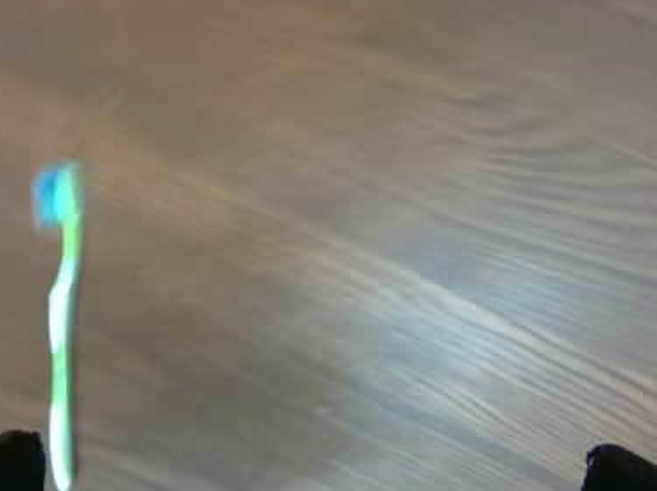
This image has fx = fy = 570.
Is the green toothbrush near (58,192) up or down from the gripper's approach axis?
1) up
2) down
2
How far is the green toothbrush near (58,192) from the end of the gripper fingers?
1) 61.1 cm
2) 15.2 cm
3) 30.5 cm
3
